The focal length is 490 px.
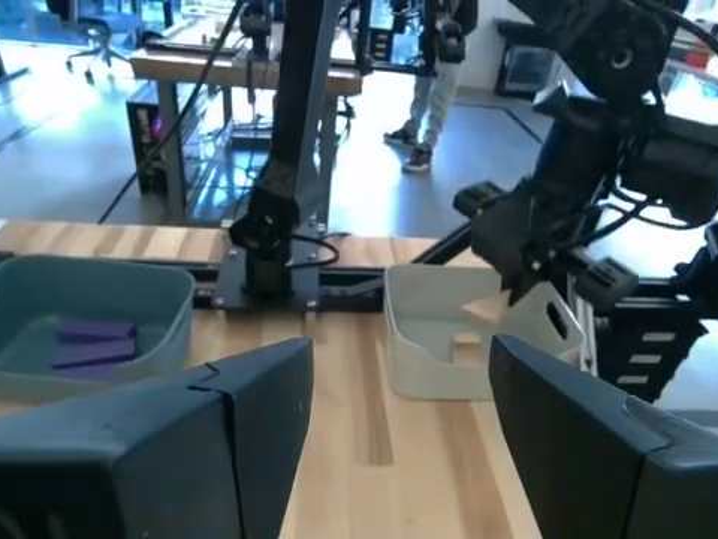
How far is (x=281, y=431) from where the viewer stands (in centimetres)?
7.9

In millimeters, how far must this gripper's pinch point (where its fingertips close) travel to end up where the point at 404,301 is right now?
459

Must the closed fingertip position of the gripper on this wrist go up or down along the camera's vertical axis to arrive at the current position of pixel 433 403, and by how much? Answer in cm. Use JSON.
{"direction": "down", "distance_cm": 11.7}

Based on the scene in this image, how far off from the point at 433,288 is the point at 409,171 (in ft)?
8.33

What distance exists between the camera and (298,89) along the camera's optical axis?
455 mm

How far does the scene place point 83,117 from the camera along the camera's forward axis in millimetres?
3382

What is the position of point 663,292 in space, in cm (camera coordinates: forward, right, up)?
(68.2, 43.0, -3.3)

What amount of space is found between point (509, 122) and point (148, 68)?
331.2cm

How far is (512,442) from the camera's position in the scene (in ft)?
0.30

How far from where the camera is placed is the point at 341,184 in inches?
108.55

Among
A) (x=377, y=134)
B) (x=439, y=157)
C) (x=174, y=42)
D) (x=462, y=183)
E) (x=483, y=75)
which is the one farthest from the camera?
(x=483, y=75)

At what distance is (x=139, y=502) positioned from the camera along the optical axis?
0.126 ft

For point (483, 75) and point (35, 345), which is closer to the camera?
point (35, 345)

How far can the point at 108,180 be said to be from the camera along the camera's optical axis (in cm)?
267.1

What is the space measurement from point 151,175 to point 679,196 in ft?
8.16

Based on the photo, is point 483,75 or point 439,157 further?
point 483,75

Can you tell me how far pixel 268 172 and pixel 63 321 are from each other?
0.28m

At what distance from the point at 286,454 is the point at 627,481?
51mm

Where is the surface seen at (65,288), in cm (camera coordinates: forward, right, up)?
(51.4, -31.5, -2.0)

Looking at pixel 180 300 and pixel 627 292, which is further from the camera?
pixel 180 300

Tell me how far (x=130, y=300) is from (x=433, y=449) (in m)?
0.35

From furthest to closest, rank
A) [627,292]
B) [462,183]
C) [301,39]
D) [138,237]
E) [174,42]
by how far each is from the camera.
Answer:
1. [462,183]
2. [174,42]
3. [138,237]
4. [301,39]
5. [627,292]

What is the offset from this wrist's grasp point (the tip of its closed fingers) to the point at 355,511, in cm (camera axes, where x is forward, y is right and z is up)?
(28.2, -1.3, -17.7)

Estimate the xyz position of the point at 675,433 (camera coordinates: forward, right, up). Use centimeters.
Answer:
(6.2, 4.1, -2.1)

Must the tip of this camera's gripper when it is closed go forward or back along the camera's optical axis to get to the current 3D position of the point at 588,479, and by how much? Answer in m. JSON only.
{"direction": "back", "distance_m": 0.042}

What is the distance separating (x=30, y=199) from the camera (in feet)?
7.93

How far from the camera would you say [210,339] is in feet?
1.76
